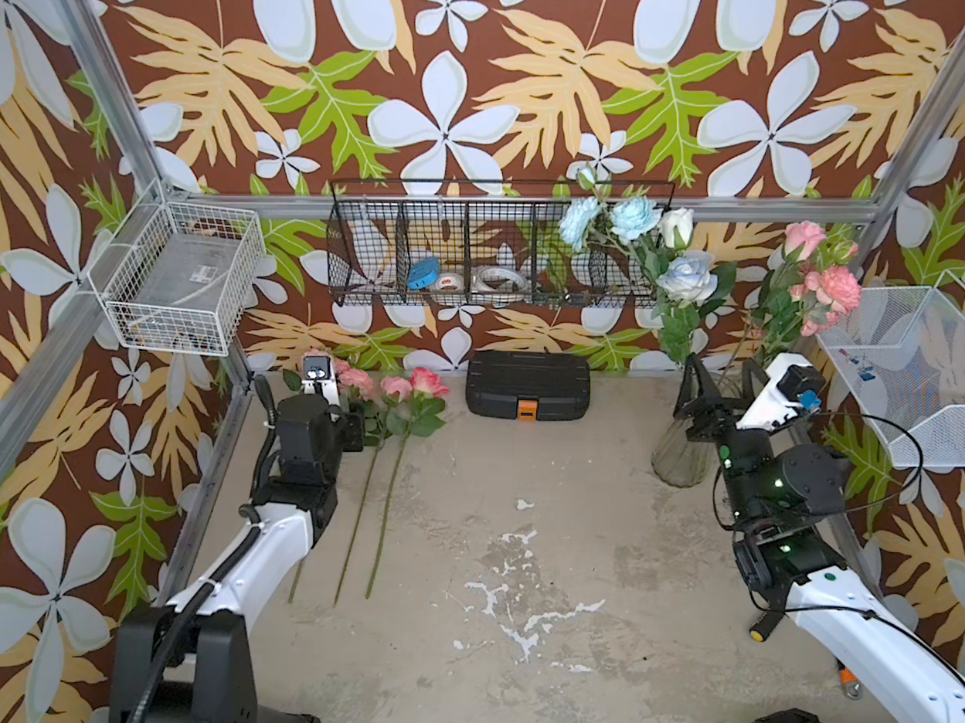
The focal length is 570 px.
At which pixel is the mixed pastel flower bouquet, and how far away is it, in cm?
(685, 280), 78.7 cm
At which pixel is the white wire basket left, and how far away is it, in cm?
(178, 279), 86.5 cm
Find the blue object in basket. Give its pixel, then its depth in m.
(423, 273), 0.964 m
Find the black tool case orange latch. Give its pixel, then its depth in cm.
(527, 386), 115.0 cm
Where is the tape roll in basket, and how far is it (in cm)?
(497, 276), 99.8 cm
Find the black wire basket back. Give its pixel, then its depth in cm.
(416, 242), 99.1 cm
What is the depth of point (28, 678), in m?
0.673
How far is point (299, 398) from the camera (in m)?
0.681
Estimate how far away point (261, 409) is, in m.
1.185
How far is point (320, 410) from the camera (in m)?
0.658
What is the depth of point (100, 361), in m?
0.806
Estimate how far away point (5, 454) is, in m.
0.609
